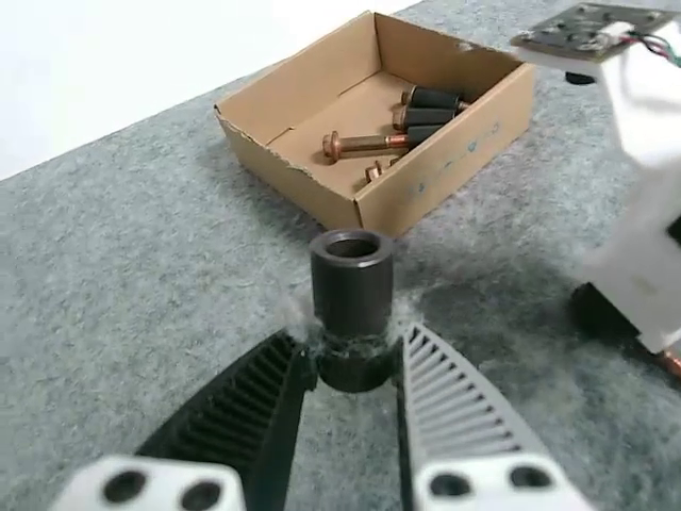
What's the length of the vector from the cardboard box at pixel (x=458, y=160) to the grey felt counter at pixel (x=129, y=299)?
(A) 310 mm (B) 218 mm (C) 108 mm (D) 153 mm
B
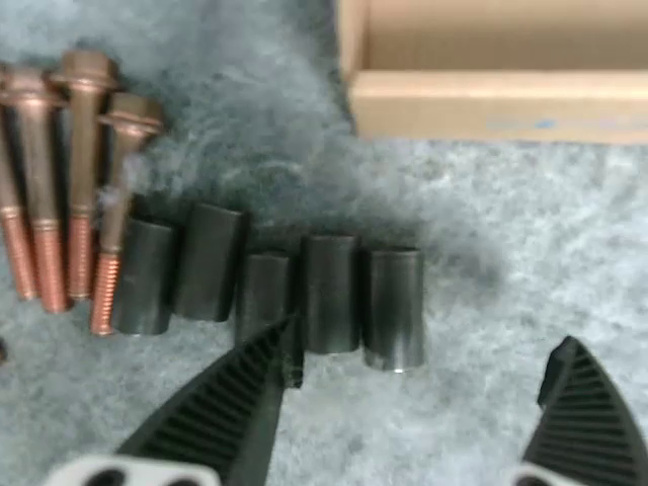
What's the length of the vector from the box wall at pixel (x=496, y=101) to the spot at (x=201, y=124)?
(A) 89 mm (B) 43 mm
A
